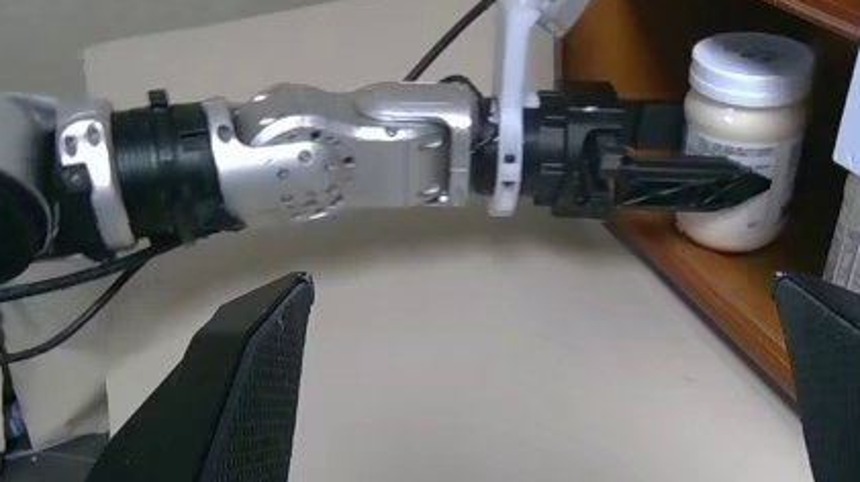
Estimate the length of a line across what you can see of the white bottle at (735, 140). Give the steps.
Physical span ≈ 4.8 cm
Opposite edges: (687, 134), (799, 149)
Span in the image = √((799 - 687)² + (149 - 134)²) = 113 px
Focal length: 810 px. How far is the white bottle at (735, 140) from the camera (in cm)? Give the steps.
Depth = focal length · physical span / span in the image = 810 · 4.8 / 113 = 34.4 cm
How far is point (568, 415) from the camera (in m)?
0.359
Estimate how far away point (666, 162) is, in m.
0.346
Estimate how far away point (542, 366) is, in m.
0.384
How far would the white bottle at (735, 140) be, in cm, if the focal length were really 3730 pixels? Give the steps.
Depth = focal length · physical span / span in the image = 3730 · 4.8 / 113 = 158.4 cm
